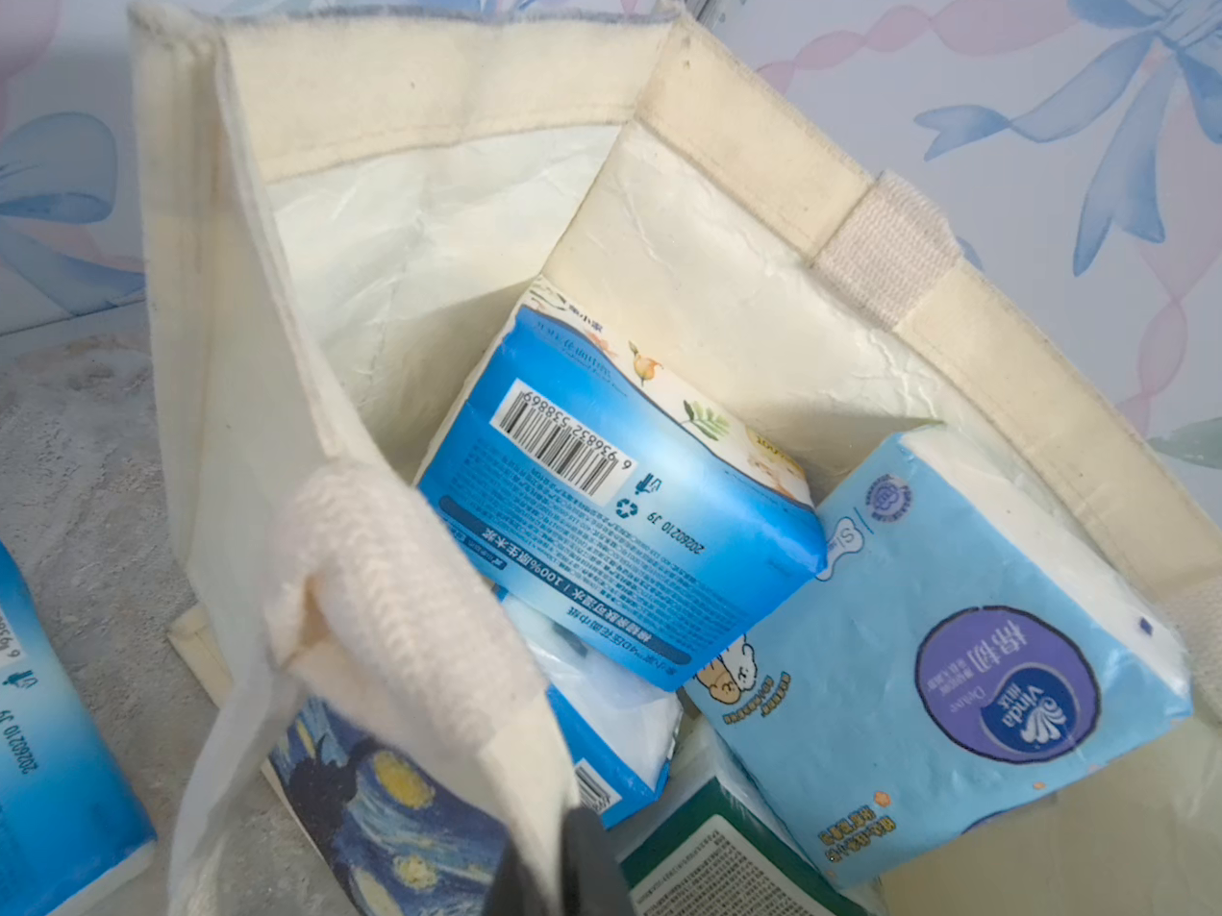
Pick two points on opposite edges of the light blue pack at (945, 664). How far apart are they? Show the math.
Physical size ≈ 14.0 cm
Edge pixels: (783, 821), (1078, 537)
Size in the image = sqrt((1078 - 783)^2 + (821 - 537)^2) = 409 px
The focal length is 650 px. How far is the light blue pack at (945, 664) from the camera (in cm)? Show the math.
Distance = focal length * physical size / size in the image = 650 * 14.0 / 409 = 22.2 cm
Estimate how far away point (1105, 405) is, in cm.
21.4
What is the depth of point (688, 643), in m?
0.250
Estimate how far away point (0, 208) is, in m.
0.313
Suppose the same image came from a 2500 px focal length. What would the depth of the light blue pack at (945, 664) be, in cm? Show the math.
Distance = focal length * physical size / size in the image = 2500 * 14.0 / 409 = 85.6 cm
